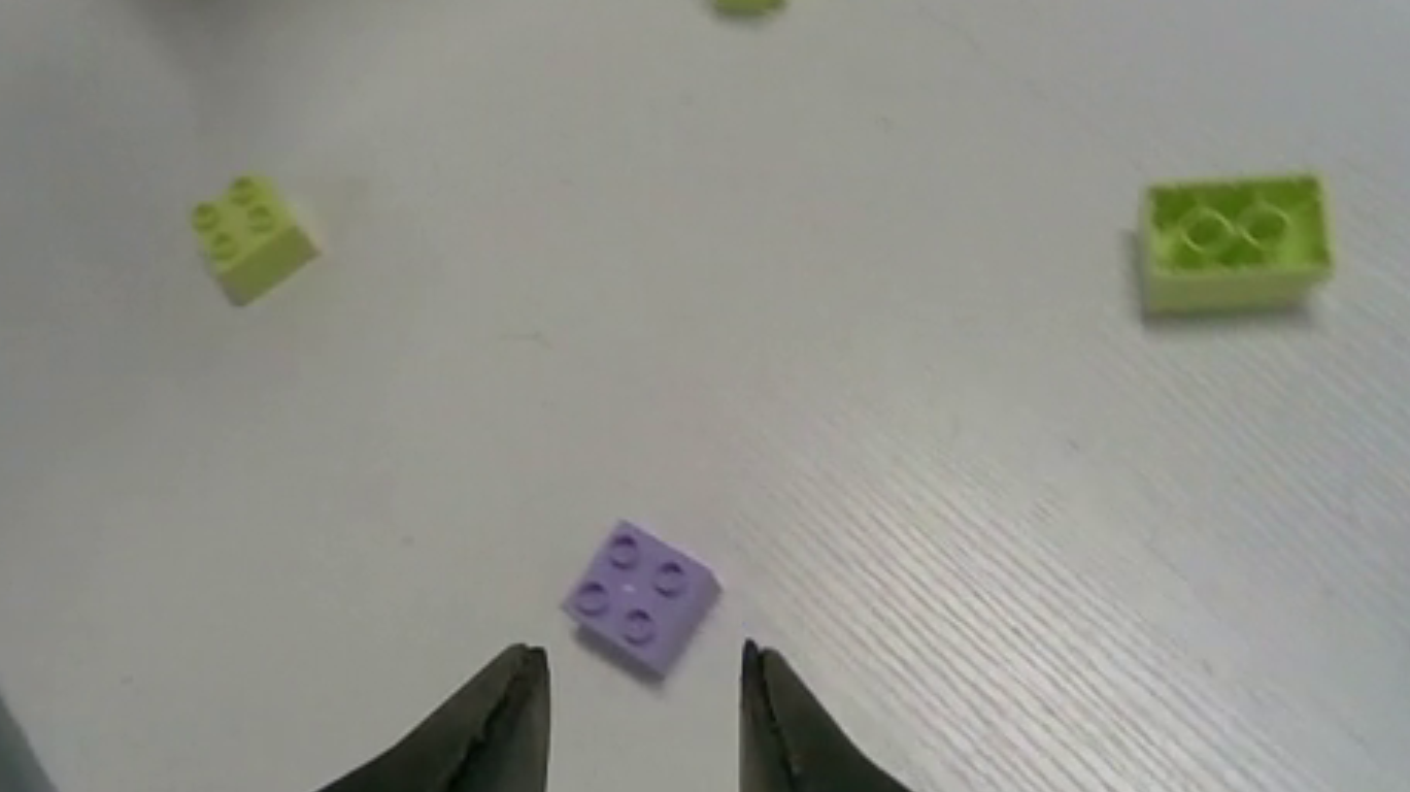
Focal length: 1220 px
* **the small lavender studded brick at column 647, row 592 depth value:** 13.3 inches
* **gripper opening for the small lavender studded brick at column 647, row 592:** 1.4 inches
